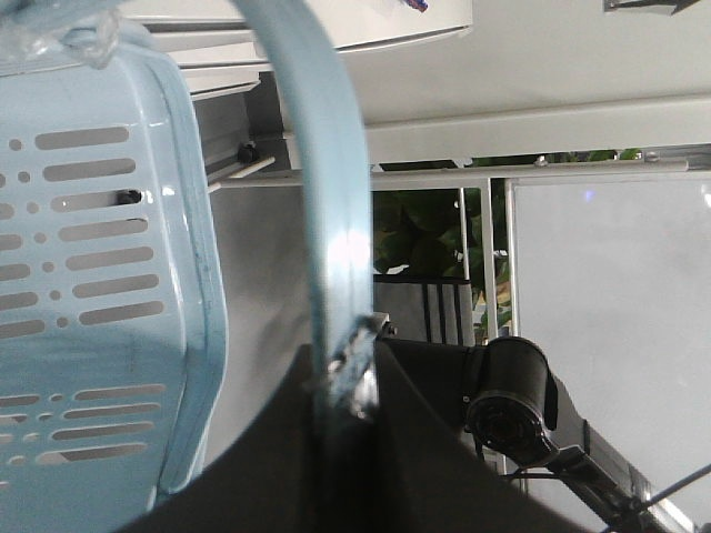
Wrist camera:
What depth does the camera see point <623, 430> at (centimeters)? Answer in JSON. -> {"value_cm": 109.7}
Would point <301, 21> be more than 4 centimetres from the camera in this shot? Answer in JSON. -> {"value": true}
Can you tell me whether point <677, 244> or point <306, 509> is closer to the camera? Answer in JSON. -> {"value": "point <306, 509>"}
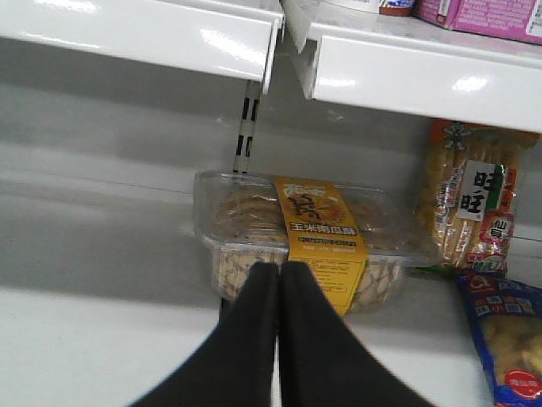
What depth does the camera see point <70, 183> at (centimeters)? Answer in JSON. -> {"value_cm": 64.2}
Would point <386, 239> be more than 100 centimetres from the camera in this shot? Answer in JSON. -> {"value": false}
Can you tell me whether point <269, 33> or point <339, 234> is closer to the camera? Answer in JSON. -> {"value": "point <269, 33>"}
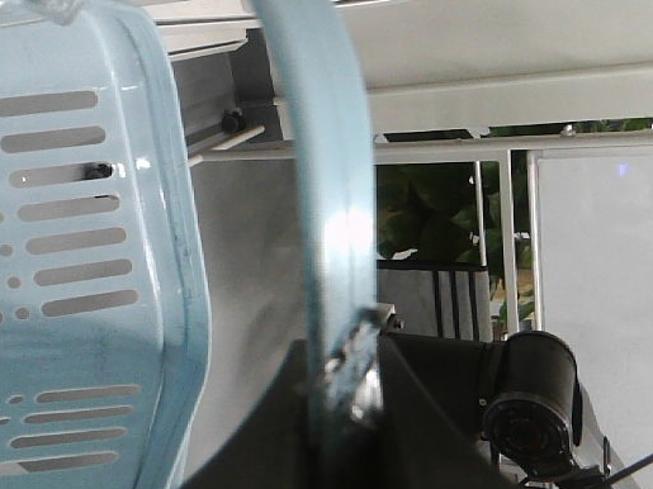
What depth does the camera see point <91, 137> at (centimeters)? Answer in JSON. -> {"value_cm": 27.9}
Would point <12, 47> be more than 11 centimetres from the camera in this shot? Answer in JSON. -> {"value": true}
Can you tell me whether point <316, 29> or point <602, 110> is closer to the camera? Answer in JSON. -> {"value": "point <316, 29>"}
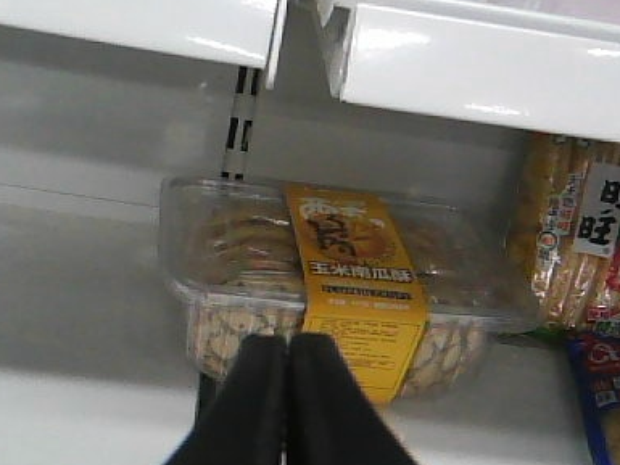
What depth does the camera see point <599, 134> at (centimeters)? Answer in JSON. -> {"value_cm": 24.1}
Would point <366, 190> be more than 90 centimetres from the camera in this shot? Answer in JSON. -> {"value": false}
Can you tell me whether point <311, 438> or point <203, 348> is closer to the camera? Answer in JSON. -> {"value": "point <311, 438>"}
